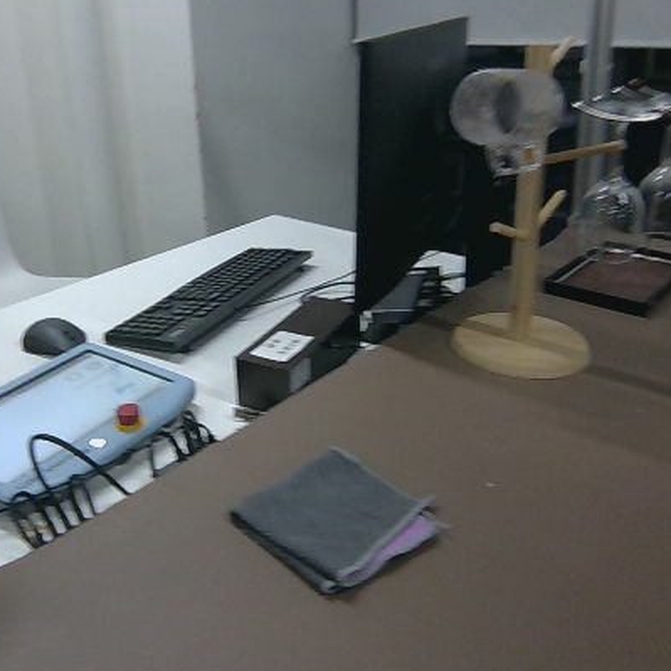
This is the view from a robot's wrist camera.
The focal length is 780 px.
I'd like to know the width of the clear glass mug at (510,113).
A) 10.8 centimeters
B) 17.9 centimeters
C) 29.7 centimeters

A

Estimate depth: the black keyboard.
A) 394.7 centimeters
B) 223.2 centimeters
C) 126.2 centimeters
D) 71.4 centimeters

C

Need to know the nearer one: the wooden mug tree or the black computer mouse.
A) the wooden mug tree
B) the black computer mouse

A

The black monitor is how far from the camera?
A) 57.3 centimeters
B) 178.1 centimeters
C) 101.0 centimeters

C

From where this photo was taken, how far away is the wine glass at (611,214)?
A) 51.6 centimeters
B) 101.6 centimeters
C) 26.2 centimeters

B

